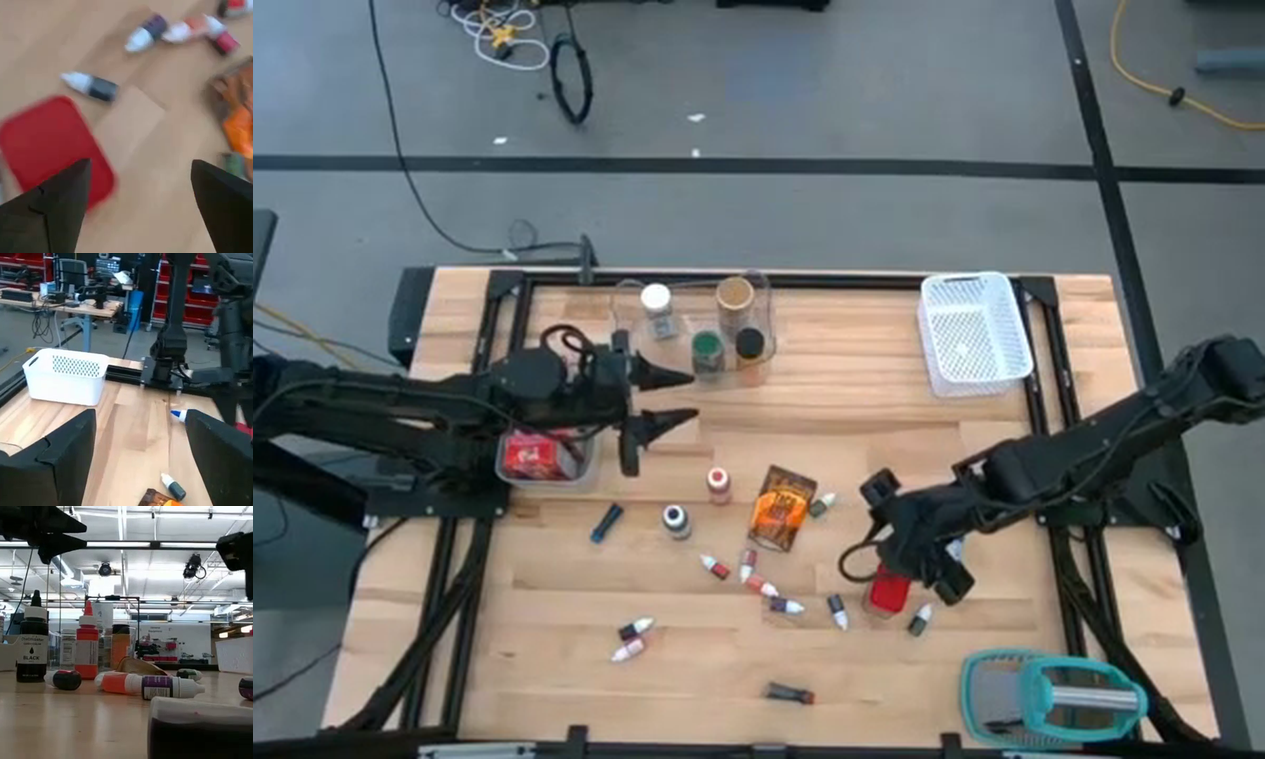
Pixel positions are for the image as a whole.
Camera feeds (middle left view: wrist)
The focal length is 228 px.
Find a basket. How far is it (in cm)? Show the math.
Pixel: (66, 379)
Opposite edges: (24, 371), (104, 381)
Apparent span = sqrt((104 - 24)**2 + (381 - 371)**2) = 81 px
Real span ~ 18.7 cm
Depth = focal length * real span / apparent span = 228 * 18.7 / 81 = 52.6 cm
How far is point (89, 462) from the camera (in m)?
0.095
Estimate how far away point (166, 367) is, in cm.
65.6
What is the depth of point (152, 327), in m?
4.359
